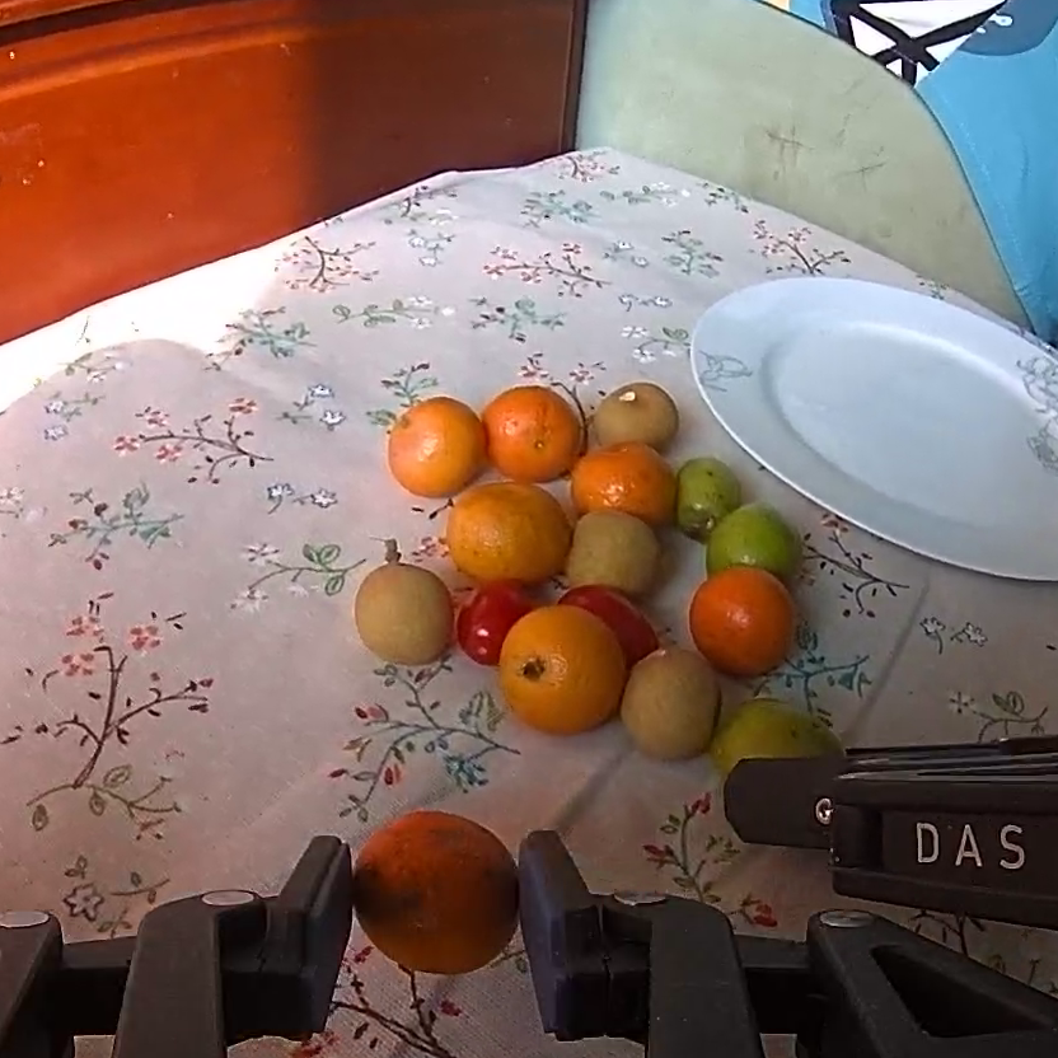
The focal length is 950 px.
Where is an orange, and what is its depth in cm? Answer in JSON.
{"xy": [557, 659], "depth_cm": 22.5}
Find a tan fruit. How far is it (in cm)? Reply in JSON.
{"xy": [614, 549], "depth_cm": 26.2}
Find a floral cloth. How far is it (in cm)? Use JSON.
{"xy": [6, 636], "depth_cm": 25.3}
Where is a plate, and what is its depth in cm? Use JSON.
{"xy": [918, 417], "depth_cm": 34.9}
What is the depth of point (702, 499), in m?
0.284
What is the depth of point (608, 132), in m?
0.556
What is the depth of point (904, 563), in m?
0.291
